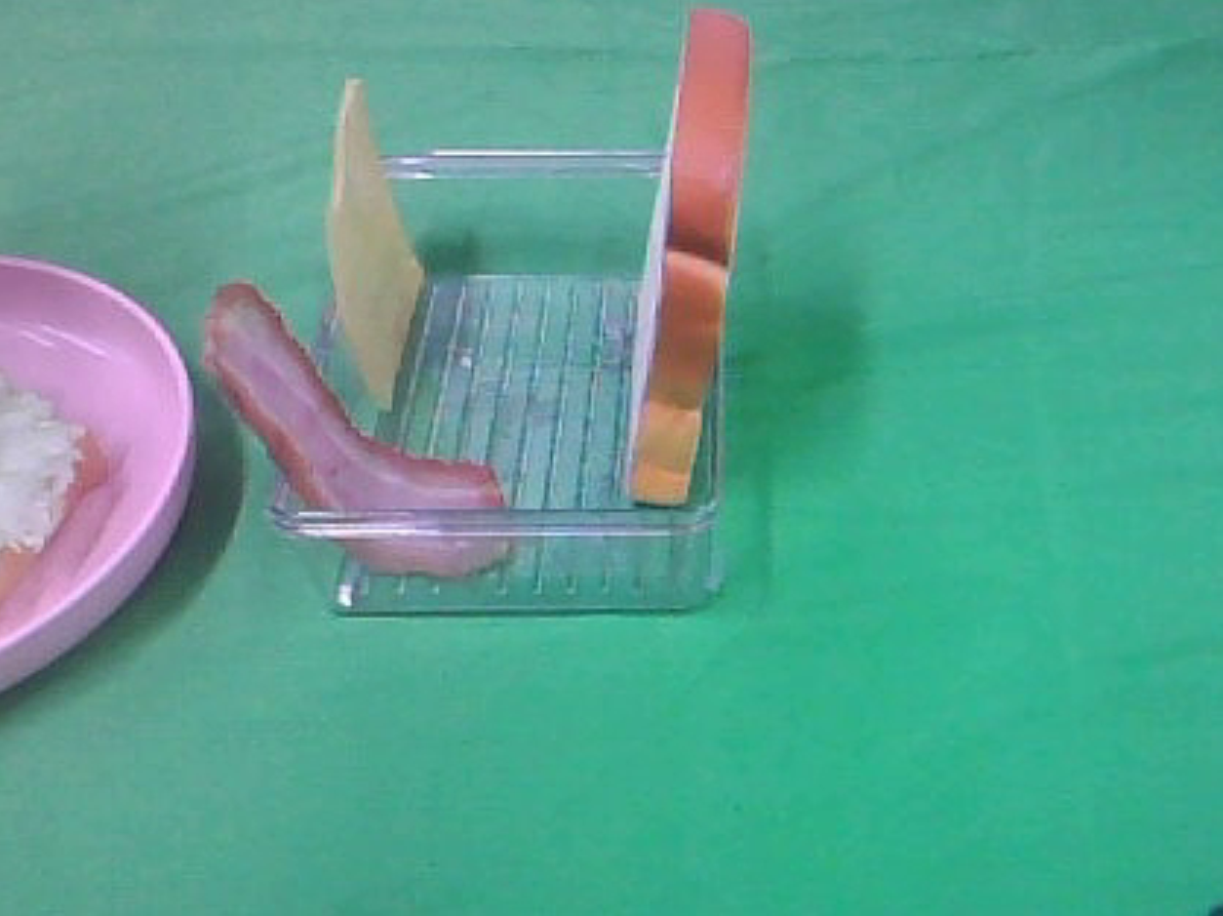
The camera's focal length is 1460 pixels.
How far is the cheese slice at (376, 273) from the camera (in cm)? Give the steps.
Physical size ≈ 10.3 cm
Edges: (348, 83), (394, 387)
Apparent size = √((394 − 348)² + (387 − 83)²) = 307 px
Depth = focal length × physical size ÷ apparent size = 1460 × 10.3 ÷ 307 = 49.0 cm
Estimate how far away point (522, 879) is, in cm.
40.3
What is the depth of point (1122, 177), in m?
0.62
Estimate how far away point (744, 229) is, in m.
0.59
